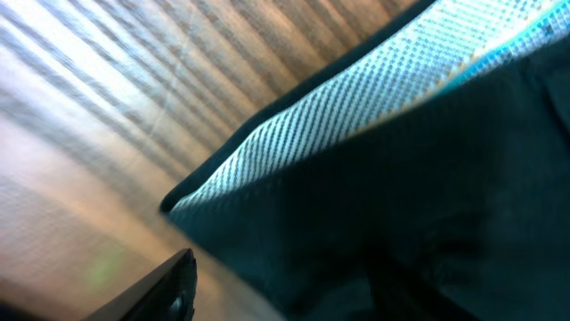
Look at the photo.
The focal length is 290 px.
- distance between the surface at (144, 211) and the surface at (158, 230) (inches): 0.4
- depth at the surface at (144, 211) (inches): 4.4
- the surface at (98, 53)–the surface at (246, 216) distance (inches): 2.7
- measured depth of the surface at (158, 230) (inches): 4.6
